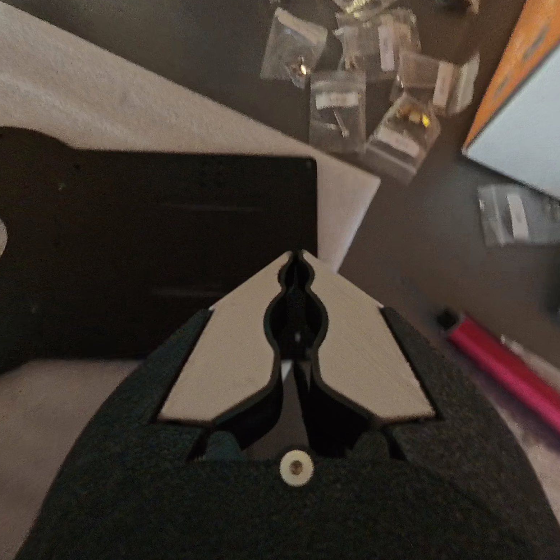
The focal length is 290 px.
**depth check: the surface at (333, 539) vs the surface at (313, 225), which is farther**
the surface at (313, 225)

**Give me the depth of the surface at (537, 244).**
about 17.9 centimeters

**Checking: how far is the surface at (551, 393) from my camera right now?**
about 14.2 centimeters

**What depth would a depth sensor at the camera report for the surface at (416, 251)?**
about 18.1 centimeters

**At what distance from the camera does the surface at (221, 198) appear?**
about 18.8 centimeters

